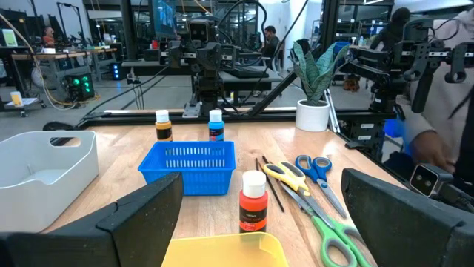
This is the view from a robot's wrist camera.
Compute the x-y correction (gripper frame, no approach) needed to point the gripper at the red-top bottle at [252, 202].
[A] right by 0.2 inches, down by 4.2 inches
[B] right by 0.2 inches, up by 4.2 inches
[A]
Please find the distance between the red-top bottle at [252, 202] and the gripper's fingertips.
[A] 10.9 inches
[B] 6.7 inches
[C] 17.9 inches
[B]
